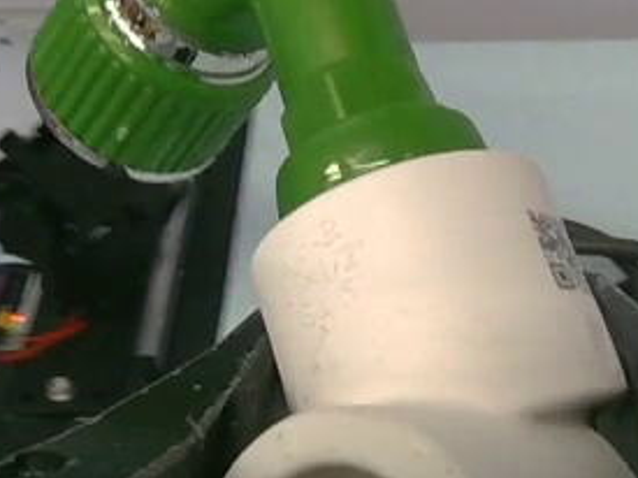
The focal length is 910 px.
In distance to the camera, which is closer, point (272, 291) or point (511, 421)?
point (511, 421)

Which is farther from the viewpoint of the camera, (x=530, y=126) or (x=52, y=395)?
(x=530, y=126)

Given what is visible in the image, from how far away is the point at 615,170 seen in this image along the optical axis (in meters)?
0.652

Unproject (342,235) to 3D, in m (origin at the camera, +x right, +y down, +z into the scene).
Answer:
(0.003, 0.000, 0.099)

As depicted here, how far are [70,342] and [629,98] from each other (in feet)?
1.481

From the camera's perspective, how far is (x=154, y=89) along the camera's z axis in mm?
157

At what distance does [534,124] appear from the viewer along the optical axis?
0.693m

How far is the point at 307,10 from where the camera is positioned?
0.399ft

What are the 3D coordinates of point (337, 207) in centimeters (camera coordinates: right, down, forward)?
(0.2, -0.3, 10.0)

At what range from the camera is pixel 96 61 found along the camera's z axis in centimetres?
15.8

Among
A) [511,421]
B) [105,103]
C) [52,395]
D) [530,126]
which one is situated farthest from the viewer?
[530,126]

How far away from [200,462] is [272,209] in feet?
1.909

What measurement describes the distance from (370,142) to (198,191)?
0.588 meters

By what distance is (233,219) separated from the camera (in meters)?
0.663

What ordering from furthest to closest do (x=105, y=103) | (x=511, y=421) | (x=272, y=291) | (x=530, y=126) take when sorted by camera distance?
(x=530, y=126) → (x=105, y=103) → (x=272, y=291) → (x=511, y=421)

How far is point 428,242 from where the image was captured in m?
0.095

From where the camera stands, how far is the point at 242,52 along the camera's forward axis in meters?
0.153

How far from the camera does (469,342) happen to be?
0.090 metres

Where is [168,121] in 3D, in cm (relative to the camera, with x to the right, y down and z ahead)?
(-2.6, -2.0, 16.1)

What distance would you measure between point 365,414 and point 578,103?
66.6 cm

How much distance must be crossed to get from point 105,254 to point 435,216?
0.510 m
